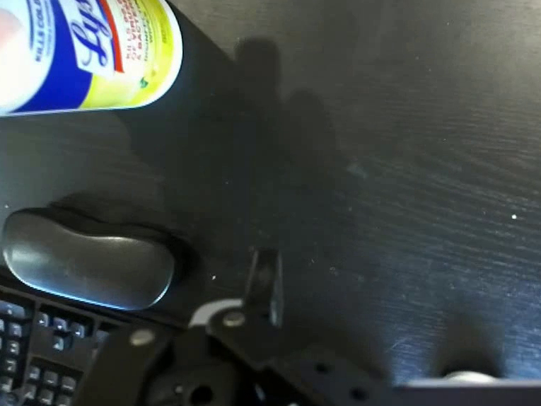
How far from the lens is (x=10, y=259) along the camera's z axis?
506mm

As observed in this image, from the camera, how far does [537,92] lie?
391mm

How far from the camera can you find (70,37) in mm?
316

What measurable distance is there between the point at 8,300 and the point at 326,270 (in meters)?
0.31

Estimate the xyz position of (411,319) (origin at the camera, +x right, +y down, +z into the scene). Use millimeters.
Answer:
(128, 106, 458)

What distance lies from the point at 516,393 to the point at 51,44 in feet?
0.95

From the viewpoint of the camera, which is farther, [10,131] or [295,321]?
[10,131]

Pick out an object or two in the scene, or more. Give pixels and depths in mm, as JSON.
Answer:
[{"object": "Lysol canister", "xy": [105, 42], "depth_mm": 349}]

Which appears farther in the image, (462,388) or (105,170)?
(105,170)

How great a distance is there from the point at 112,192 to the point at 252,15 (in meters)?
0.21

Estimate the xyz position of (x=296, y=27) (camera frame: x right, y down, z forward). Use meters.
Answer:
(0.022, -0.145, 0.432)

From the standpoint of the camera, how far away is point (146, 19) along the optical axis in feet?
1.31

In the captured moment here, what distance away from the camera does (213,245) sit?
495 mm

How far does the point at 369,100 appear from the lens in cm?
42.8

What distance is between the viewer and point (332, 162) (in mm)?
447

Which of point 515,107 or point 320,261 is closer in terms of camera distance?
point 515,107

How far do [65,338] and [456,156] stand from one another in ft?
1.32

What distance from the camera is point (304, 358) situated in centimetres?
9.4
